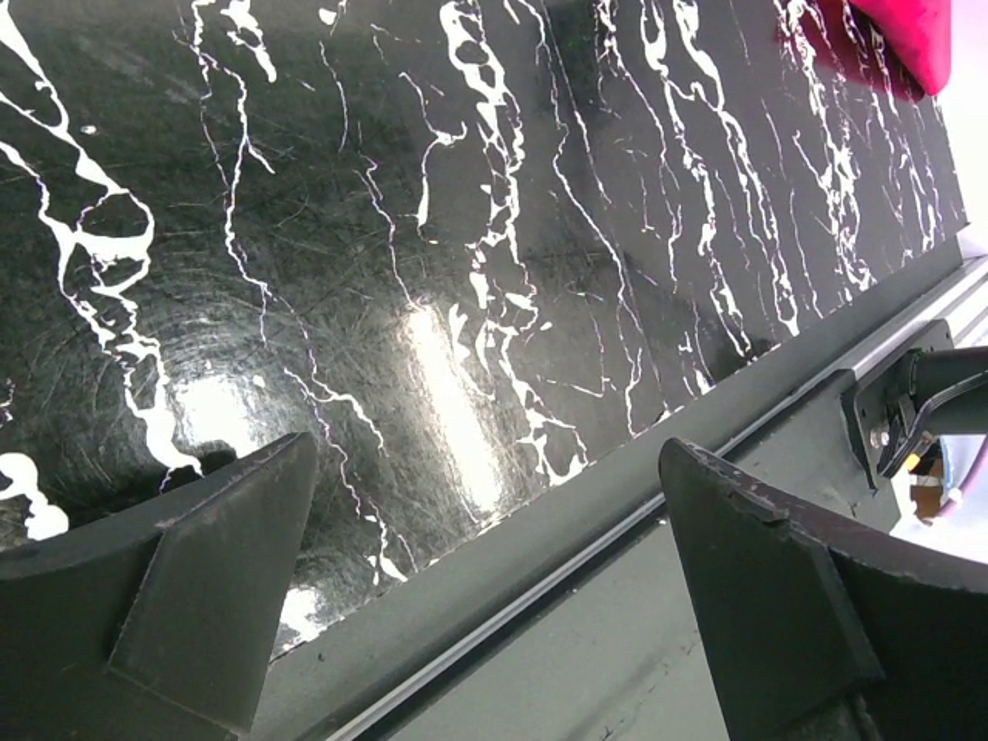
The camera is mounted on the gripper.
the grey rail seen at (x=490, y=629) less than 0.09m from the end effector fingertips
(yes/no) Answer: No.
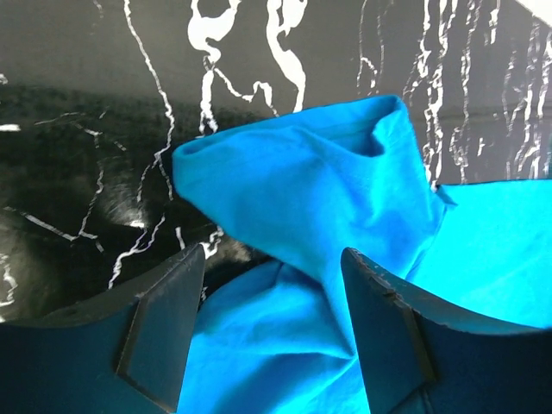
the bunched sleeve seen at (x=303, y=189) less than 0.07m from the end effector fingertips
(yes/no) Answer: Yes.
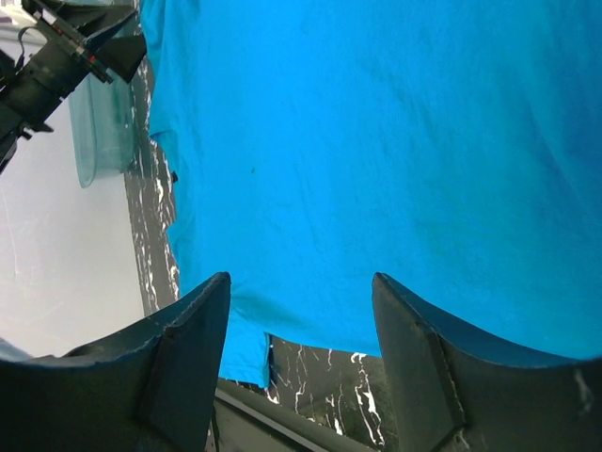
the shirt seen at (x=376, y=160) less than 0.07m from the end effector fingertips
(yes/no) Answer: No.
